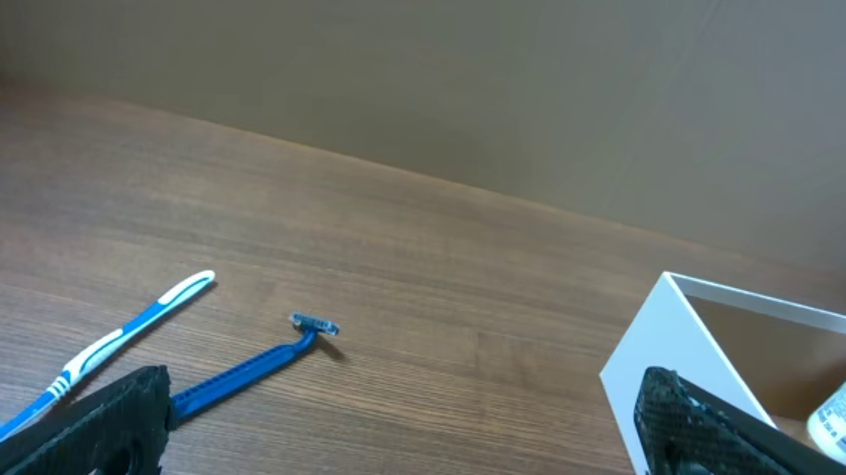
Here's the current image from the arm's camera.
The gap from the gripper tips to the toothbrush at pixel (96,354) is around 25.7cm.
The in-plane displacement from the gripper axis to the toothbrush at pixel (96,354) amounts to 17.8cm to the left and 11.8cm down.
